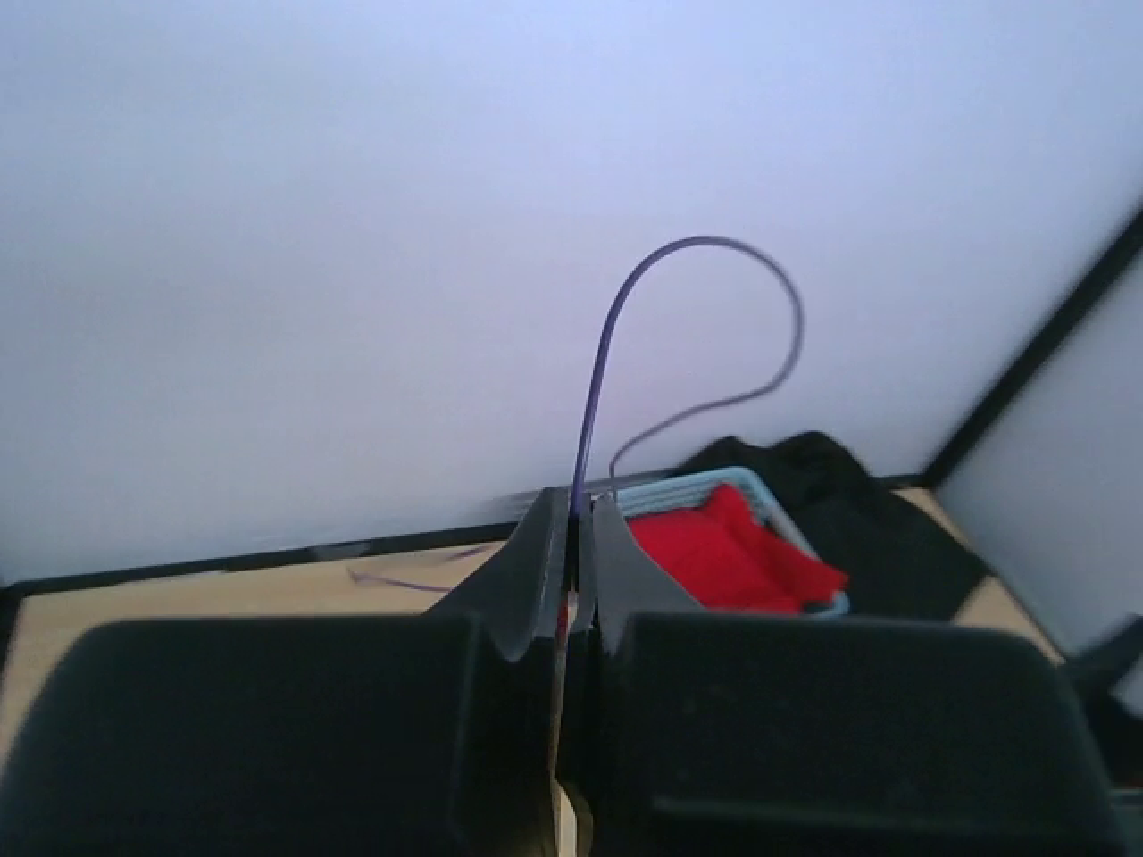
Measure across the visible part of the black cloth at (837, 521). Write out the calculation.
True size ≈ 35.0 cm
Edges: (732, 437), (952, 613)
Size in the image = √((952 − 732)² + (613 − 437)²) = 282 px
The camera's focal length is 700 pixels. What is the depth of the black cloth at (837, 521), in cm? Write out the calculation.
Distance = focal length × true size / size in the image = 700 × 35.0 / 282 = 86.9 cm
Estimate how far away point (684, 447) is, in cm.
85.2
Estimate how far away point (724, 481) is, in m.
0.846
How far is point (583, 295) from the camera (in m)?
0.637
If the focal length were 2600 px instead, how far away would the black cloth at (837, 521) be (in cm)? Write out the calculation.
Distance = focal length × true size / size in the image = 2600 × 35.0 / 282 = 322.7 cm
